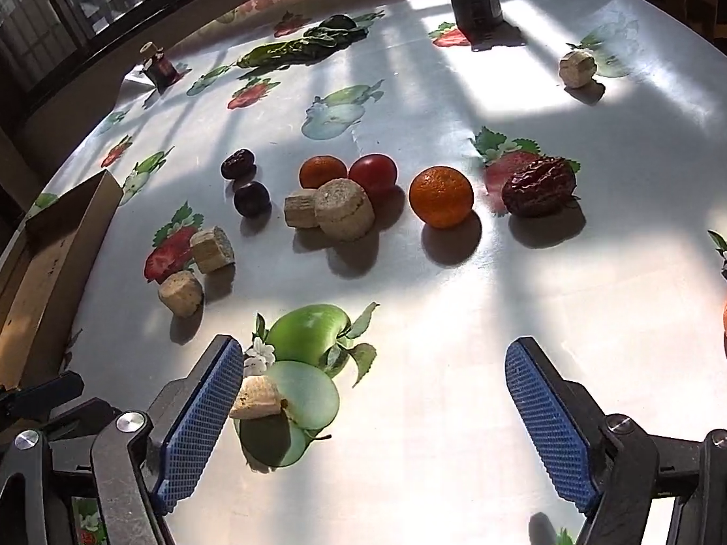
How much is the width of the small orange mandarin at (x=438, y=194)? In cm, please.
About 3.5cm across.
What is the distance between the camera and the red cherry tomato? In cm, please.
It's about 24.6cm away.
